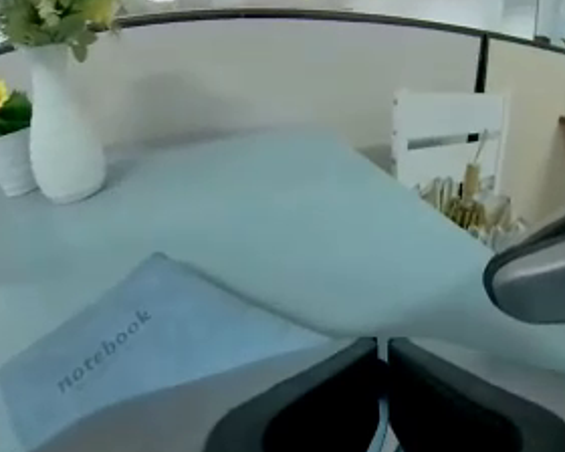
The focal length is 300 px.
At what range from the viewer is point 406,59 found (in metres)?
0.646

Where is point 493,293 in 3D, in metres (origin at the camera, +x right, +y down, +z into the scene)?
(0.077, 0.028, 0.096)

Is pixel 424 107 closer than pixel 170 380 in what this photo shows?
No

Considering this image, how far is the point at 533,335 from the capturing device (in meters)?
0.153

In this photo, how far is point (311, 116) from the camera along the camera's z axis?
2.222 ft

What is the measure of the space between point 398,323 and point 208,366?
118mm

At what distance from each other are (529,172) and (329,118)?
0.887 metres

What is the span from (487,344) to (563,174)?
4.614 ft

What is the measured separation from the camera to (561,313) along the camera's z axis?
0.076 meters

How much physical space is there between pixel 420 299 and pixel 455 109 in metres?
0.563

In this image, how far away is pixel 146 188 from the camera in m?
0.421

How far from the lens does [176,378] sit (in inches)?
6.62

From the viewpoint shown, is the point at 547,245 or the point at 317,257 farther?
the point at 317,257

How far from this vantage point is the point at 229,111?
2.115ft

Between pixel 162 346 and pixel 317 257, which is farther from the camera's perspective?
pixel 317 257

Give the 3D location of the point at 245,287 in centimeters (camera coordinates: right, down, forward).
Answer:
(-2.9, 4.7, 23.9)

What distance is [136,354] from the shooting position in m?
0.172

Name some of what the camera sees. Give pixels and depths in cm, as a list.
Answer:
- notebook (128,352): 17.4 cm
